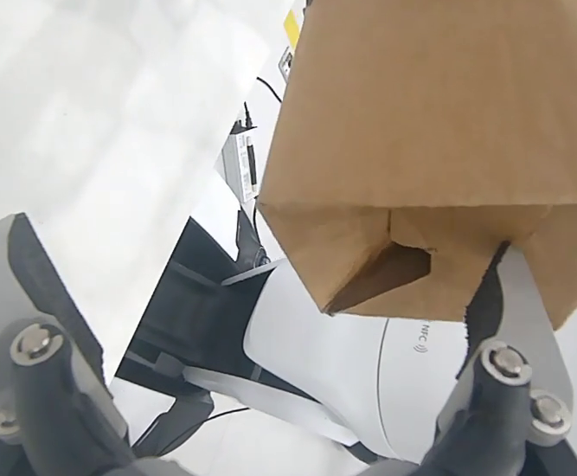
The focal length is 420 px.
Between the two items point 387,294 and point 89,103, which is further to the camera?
point 89,103

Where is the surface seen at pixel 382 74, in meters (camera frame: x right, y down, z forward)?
(0.024, -0.042, 0.105)

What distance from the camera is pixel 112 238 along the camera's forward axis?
13.65 inches

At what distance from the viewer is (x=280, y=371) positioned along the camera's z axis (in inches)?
19.41

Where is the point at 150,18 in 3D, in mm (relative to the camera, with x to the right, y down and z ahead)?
(-119, -190, 347)

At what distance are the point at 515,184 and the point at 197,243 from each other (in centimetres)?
79.2

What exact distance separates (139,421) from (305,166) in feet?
2.557

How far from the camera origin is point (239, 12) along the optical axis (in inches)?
17.97

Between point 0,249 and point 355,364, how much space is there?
392 millimetres

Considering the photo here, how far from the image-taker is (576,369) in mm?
316

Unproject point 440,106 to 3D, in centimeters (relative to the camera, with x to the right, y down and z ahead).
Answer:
(3.6, -3.1, 9.6)

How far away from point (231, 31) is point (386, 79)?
1.327ft

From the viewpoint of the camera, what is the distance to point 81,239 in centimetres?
31.9

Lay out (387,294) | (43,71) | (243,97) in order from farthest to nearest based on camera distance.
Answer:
(243,97), (43,71), (387,294)

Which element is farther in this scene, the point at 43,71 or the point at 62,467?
the point at 43,71

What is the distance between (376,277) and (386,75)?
0.232ft

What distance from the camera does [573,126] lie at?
84mm

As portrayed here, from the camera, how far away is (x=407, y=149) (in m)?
0.095

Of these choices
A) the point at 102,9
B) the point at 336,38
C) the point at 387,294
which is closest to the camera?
the point at 336,38

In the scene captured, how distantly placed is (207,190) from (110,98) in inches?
21.00

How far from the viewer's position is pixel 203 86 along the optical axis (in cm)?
42.2

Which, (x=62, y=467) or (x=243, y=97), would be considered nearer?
(x=62, y=467)

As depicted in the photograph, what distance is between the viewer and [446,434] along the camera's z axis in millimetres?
73
